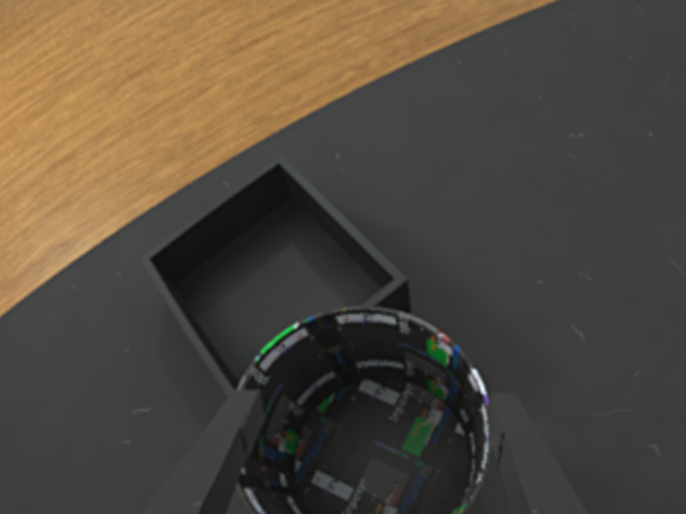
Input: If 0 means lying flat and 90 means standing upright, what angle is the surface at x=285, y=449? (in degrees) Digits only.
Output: 88
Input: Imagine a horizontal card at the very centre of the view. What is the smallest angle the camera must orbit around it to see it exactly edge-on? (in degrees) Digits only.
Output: 58
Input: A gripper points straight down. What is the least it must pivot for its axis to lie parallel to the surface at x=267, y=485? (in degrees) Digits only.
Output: 1
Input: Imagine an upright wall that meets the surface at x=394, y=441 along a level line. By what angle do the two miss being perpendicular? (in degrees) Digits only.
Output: 0
